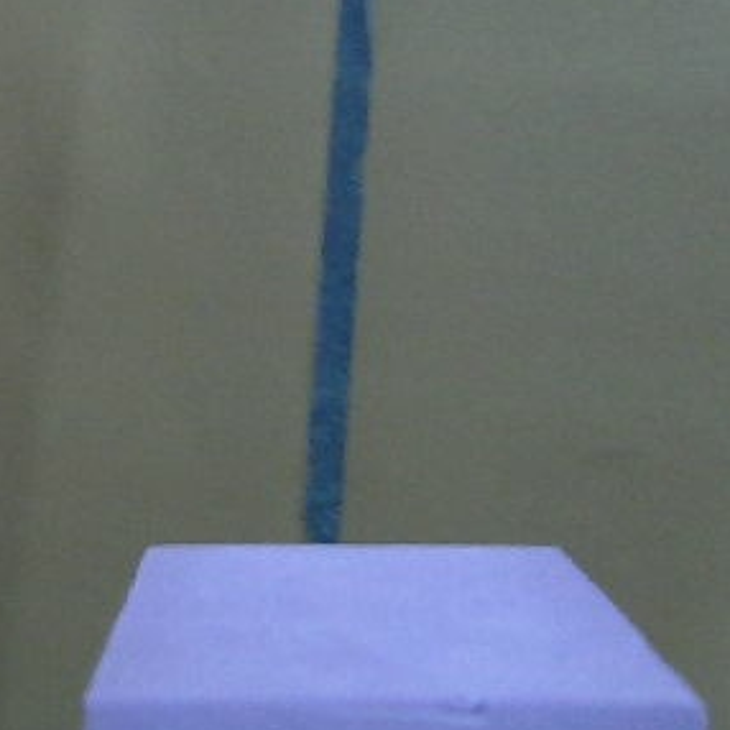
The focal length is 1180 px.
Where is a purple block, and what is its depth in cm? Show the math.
Pixel: (394, 705)
Edge pixels: (85, 705), (703, 705)
Size in the image = 703 - 85 = 618 px
Physical size ~ 5.2 cm
Depth = focal length * physical size / size in the image = 1180 * 5.2 / 618 = 9.9 cm
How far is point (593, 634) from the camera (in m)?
0.113
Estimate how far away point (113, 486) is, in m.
0.312
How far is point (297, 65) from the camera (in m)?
0.307
